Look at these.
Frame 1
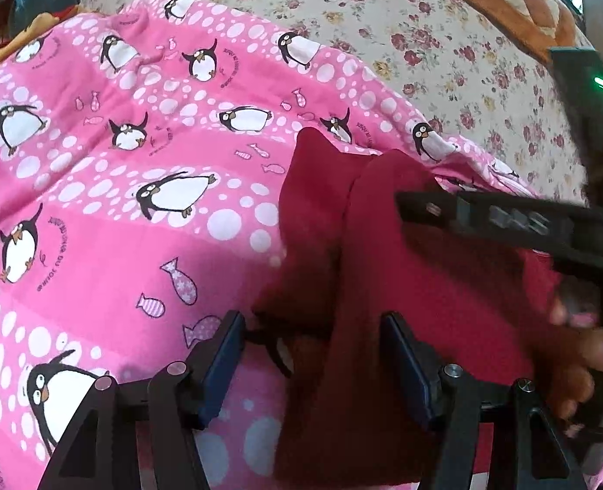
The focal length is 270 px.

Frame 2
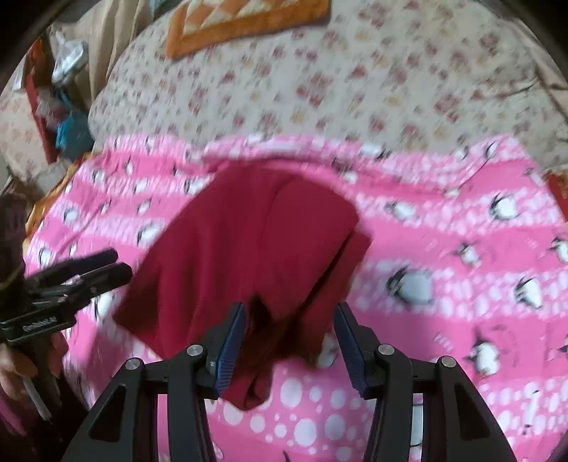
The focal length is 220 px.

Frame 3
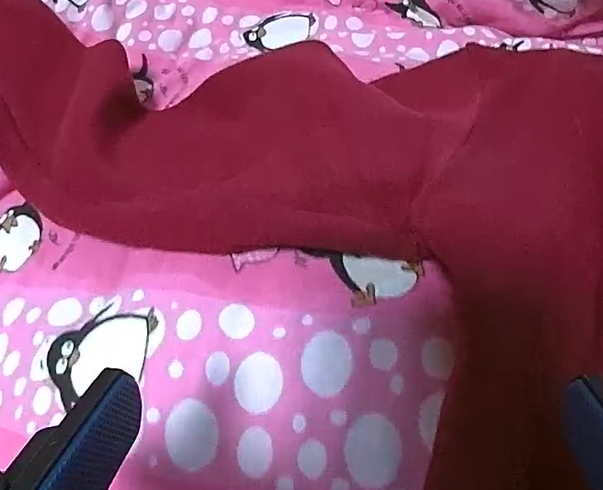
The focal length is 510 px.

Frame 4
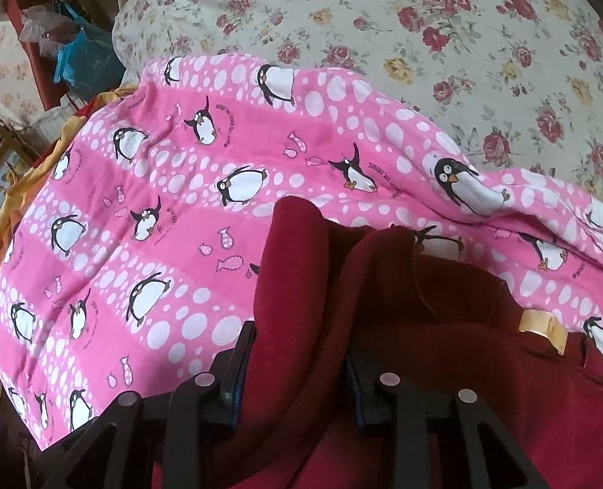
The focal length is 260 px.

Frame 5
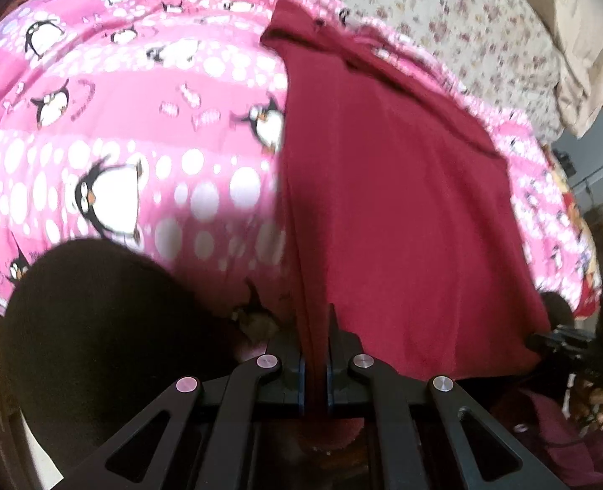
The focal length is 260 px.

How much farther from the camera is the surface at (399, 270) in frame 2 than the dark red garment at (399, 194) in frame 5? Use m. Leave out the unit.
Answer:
0.039
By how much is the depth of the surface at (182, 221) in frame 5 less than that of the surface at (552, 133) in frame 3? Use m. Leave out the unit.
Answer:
0.070
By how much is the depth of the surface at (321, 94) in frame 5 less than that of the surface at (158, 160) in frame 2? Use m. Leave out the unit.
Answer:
0.264
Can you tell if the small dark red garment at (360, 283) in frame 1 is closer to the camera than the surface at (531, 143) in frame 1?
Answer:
yes
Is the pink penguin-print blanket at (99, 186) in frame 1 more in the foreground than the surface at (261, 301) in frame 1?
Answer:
no
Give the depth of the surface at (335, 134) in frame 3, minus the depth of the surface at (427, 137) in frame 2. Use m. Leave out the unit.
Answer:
-0.069
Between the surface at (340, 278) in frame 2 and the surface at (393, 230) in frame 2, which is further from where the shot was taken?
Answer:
surface at (393, 230) in frame 2
